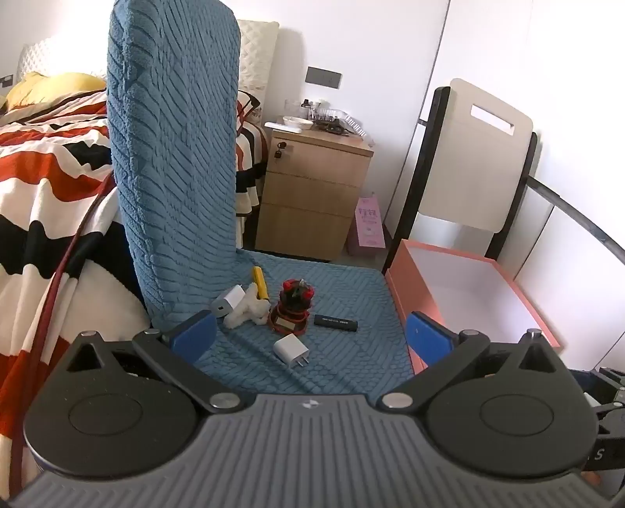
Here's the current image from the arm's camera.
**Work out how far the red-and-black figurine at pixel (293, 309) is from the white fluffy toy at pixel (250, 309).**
76 mm

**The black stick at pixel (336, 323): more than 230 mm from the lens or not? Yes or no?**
Yes

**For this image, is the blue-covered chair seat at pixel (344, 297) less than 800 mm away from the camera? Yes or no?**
Yes

